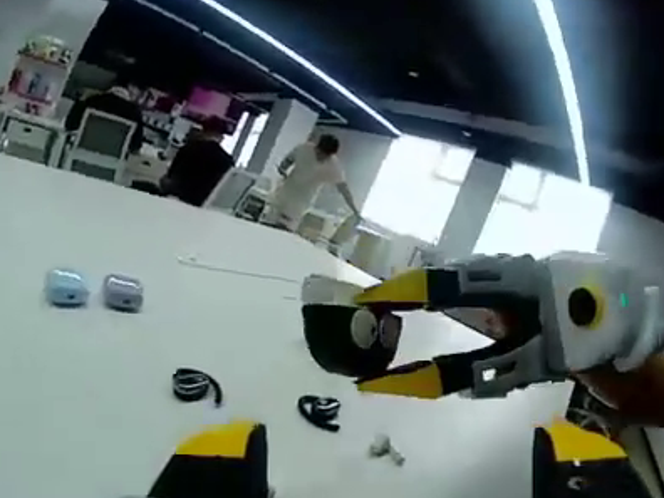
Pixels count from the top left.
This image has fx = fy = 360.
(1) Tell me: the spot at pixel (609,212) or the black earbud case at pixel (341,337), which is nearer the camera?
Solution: black earbud case at pixel (341,337)
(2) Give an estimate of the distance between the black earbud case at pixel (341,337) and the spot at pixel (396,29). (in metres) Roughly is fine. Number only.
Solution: 3.54
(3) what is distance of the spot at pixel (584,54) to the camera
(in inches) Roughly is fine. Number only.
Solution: 77
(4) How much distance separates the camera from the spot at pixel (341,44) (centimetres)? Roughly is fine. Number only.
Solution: 364
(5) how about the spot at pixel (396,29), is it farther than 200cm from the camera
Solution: yes
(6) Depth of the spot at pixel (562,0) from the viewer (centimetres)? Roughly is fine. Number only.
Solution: 155
